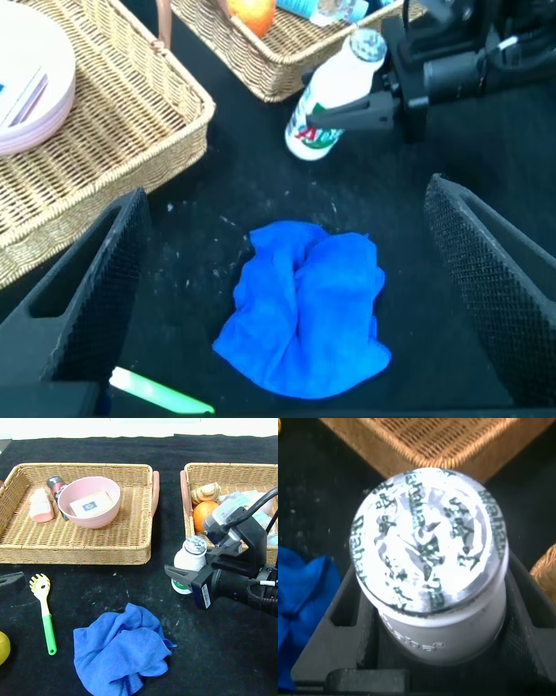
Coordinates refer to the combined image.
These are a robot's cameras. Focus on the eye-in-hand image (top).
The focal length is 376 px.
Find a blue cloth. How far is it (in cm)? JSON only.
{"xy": [306, 308], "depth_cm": 31.4}
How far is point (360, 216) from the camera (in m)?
0.419
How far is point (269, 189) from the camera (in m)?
0.410
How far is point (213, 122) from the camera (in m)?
0.433
